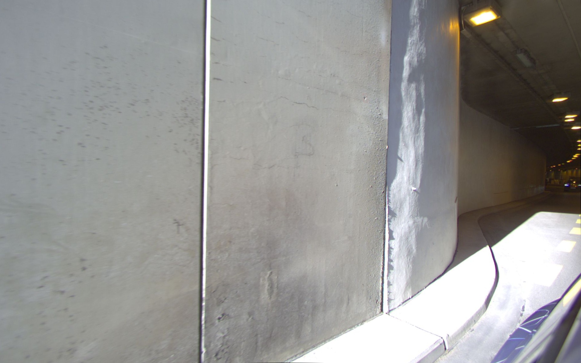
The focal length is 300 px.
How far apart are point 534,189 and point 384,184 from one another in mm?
28418

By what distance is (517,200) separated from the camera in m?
18.0

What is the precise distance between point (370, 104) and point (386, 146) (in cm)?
47

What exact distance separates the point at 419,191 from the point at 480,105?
1186 centimetres

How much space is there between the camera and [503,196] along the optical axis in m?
16.5

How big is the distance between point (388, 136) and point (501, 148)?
55.1 ft

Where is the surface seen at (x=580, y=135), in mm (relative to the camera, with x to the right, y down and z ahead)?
(21171, -2932, 21653)

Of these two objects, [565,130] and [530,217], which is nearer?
[530,217]

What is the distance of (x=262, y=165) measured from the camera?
2078mm

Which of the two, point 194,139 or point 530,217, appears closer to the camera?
point 194,139

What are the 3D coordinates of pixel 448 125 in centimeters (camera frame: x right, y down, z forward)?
(242, -76, 449)

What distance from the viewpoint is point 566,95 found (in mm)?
10435

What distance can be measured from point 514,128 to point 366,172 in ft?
66.1

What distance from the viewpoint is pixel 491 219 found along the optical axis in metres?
10.9

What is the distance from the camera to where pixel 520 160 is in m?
19.7

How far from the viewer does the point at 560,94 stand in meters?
10.5

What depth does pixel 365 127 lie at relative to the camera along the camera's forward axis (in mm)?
2822

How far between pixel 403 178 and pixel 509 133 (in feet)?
60.3

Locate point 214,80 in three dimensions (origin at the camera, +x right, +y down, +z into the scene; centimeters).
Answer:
(-42, -54, 174)

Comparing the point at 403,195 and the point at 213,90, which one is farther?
the point at 403,195

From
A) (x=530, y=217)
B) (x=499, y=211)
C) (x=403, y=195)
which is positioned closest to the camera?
(x=403, y=195)

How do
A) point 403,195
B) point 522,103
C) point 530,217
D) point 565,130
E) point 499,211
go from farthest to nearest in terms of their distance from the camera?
point 565,130, point 499,211, point 522,103, point 530,217, point 403,195

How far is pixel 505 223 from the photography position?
1004 centimetres
